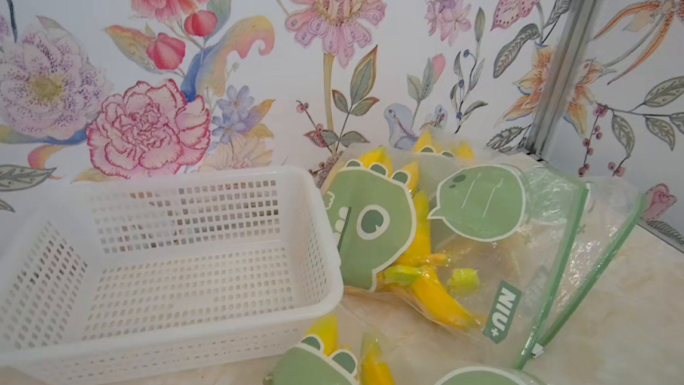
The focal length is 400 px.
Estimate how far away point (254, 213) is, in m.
0.584
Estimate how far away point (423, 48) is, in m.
0.640
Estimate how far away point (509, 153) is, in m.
0.874
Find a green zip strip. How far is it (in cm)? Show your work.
Location: (635, 214)
Edge pixels: (543, 346), (643, 203)
Span in the image = √((643 - 543)² + (346 - 203)²) = 174 px
Real span ≈ 21.2 cm
Depth = focal length × real span / span in the image = 400 × 21.2 / 174 = 48.7 cm
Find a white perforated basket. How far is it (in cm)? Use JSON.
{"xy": [158, 274], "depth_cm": 55.5}
